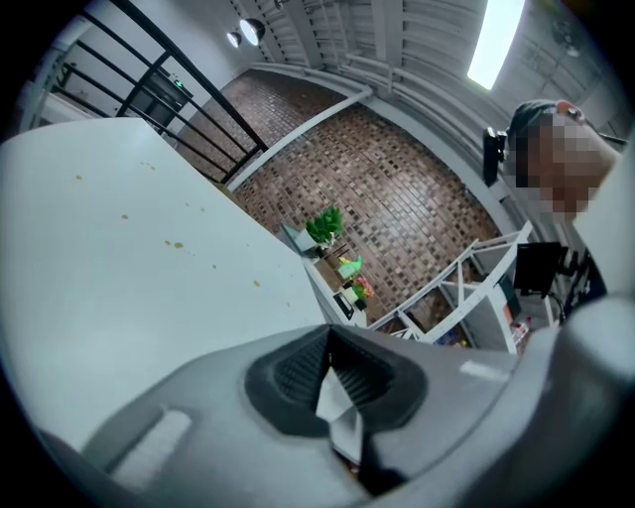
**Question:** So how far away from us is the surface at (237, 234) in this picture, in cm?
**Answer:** approx. 35.8 centimeters

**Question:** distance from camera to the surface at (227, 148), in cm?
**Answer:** approx. 197.0 centimeters

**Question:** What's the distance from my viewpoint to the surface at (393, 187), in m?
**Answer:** approx. 1.261 meters

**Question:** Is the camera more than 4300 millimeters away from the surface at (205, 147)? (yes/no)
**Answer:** no

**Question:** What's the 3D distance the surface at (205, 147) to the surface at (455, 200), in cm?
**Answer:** approx. 406.4 centimeters

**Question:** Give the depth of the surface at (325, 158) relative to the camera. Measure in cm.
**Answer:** approx. 146.0 centimeters

